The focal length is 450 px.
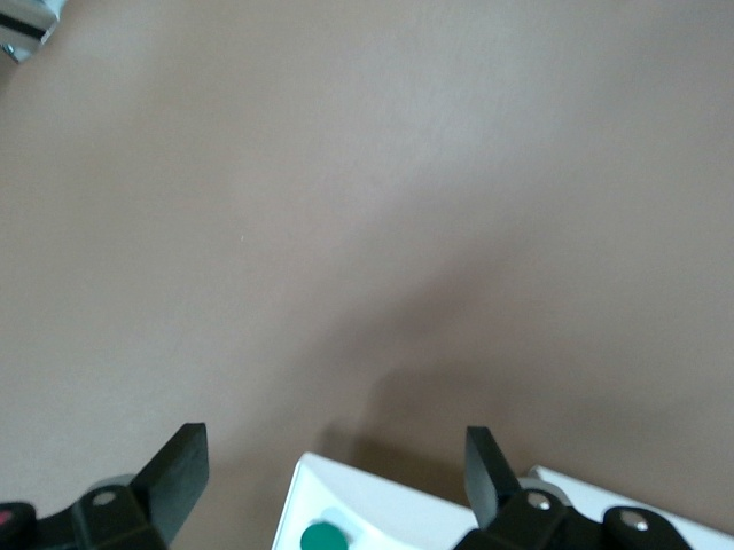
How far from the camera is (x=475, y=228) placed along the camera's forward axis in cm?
36.5

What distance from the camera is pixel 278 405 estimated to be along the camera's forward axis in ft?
1.376

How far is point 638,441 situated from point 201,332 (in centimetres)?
40.5

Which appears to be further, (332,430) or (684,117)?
(332,430)

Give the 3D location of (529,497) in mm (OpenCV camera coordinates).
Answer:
(38, 53, 106)

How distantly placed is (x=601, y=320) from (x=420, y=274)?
156 millimetres

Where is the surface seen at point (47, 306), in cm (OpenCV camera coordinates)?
(-31.2, 2.9, 42.5)

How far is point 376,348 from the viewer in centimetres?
39.7

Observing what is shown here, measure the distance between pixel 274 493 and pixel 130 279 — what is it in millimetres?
251

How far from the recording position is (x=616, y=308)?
0.365 metres

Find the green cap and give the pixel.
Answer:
(325, 536)

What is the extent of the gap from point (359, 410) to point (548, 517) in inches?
12.75

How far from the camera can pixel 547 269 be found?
1.199ft

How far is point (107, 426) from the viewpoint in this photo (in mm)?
446

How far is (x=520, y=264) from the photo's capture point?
1.204 feet

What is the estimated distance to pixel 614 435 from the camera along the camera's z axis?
0.388 metres

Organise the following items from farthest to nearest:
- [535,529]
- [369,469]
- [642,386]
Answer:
[369,469]
[642,386]
[535,529]
